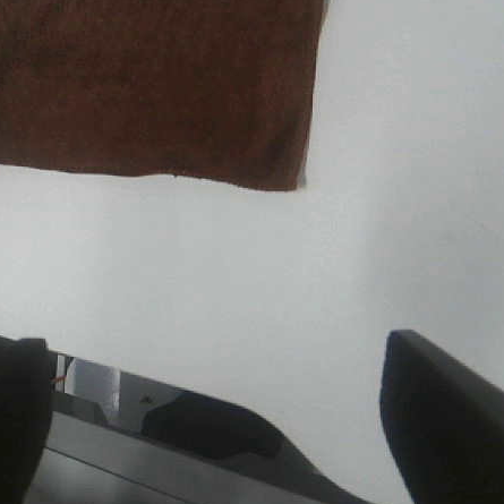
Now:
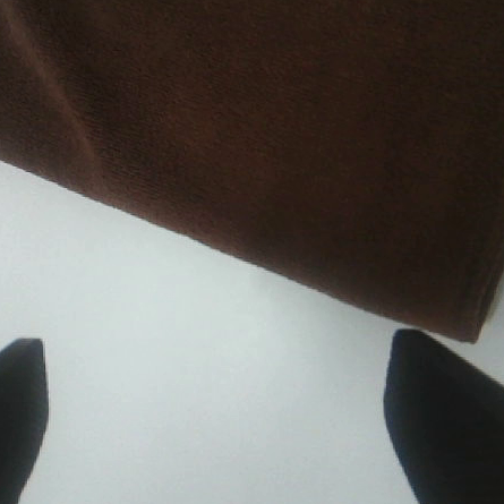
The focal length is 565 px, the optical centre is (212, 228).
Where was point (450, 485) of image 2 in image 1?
on the gripper
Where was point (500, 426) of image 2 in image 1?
on the gripper
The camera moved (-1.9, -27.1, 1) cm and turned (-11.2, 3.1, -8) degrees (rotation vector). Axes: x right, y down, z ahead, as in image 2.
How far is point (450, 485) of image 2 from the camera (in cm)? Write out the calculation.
Match in image 1: it moves with the camera, so can't triangulate
Depth ~ 9.4 cm
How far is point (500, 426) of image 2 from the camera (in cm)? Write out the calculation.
Match in image 1: it moves with the camera, so can't triangulate
Depth ~ 8.1 cm
